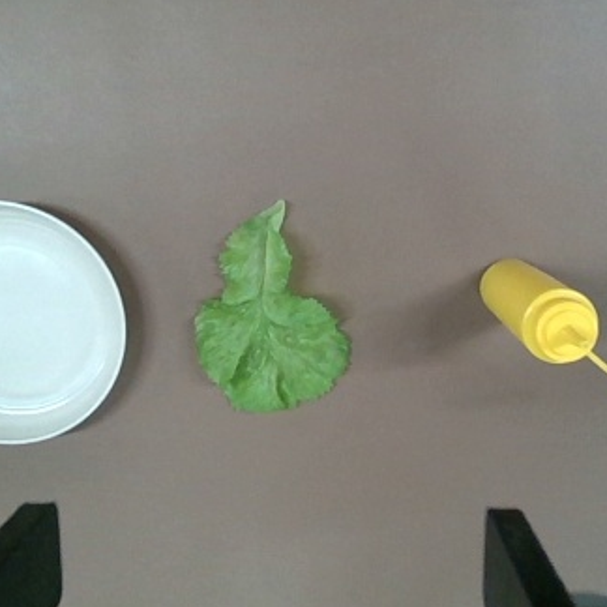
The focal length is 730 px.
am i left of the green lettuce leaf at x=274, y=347 no
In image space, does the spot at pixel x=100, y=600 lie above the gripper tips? no
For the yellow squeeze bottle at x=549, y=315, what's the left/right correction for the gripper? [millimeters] right: 148mm
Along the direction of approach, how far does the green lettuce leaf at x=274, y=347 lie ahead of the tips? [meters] approximately 0.412m
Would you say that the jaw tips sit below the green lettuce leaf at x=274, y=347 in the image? yes
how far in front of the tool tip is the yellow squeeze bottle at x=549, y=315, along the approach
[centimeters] approximately 27.3cm
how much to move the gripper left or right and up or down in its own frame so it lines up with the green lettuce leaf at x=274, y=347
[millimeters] left: 27mm and down: 57mm
